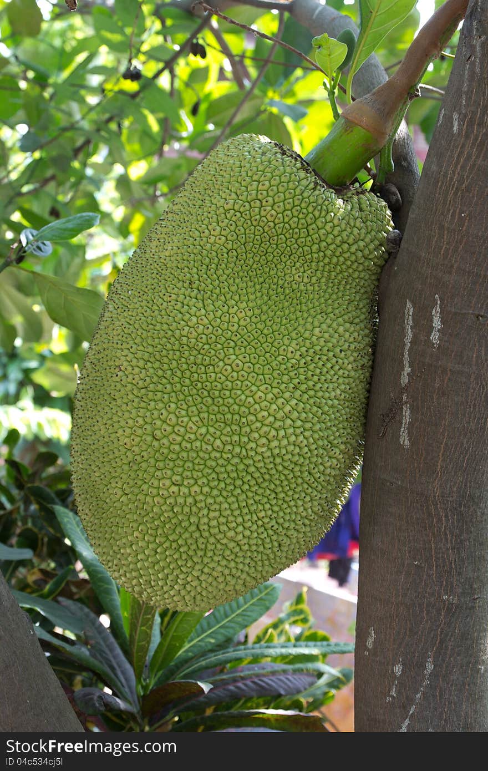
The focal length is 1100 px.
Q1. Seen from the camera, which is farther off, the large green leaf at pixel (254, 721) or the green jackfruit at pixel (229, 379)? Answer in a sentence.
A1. The large green leaf sits farther back.

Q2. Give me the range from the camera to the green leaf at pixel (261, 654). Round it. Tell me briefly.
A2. Roughly 1.3m from the viewpoint.

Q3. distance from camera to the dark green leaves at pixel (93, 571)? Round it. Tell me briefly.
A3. Approximately 1.3m.

